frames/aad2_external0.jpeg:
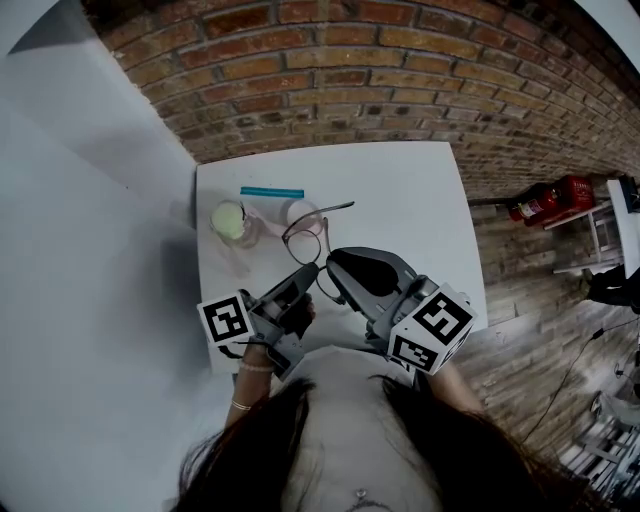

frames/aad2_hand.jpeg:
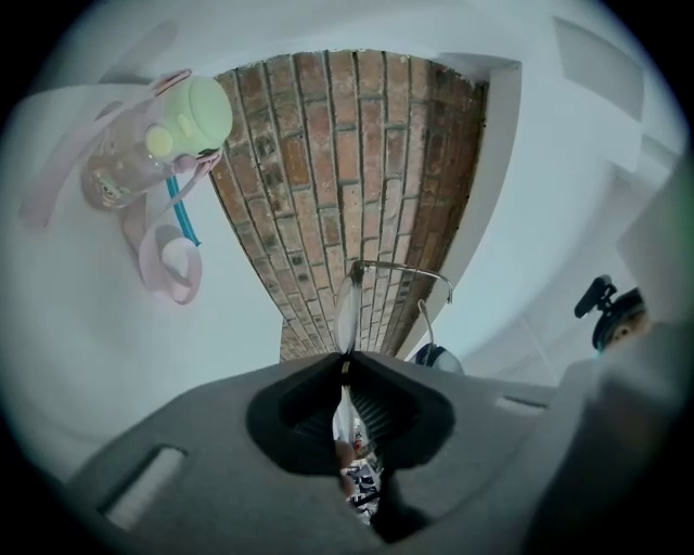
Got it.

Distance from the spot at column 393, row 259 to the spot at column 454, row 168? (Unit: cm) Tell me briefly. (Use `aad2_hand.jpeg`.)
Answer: ~35.3 centimetres
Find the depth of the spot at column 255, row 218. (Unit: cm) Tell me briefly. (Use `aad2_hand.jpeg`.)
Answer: That's 37.7 centimetres.
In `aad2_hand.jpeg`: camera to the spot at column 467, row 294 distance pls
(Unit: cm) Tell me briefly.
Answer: Looks like 55.6 centimetres.
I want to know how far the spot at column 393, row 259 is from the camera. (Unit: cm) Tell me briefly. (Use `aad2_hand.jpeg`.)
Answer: The spot at column 393, row 259 sits about 57.7 centimetres away.
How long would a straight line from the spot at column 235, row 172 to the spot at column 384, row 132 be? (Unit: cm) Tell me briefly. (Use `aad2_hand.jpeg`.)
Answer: I'd say 34.6 centimetres.
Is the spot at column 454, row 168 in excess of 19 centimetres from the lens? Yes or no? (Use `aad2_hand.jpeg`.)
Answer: yes
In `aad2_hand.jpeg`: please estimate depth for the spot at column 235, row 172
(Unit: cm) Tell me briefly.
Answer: Maybe 29.1 centimetres.
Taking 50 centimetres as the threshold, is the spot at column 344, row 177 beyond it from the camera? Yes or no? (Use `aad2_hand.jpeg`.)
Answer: no
